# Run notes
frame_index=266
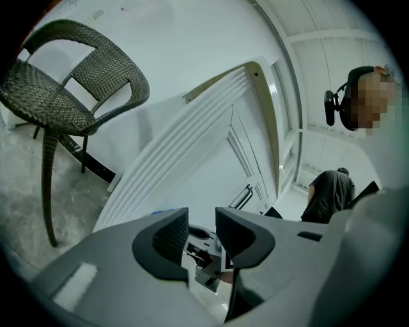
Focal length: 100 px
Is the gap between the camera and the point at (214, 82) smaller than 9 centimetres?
No

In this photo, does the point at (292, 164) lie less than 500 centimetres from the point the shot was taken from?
Yes

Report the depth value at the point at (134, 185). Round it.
15 centimetres

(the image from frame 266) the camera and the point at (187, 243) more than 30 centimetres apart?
No

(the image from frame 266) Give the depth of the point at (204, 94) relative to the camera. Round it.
15 centimetres

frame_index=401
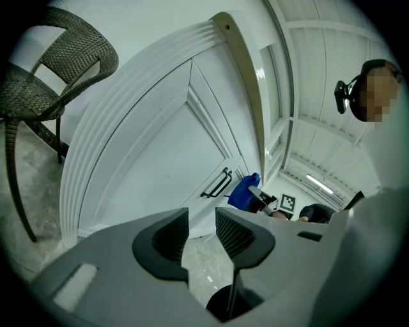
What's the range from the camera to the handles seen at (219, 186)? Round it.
29 centimetres

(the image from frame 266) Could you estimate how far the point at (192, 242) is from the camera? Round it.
16 centimetres

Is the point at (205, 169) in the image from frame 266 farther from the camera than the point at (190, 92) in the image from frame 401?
Yes

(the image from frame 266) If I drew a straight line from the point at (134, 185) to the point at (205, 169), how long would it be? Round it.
15 centimetres

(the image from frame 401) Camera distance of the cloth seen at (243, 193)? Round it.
36 centimetres

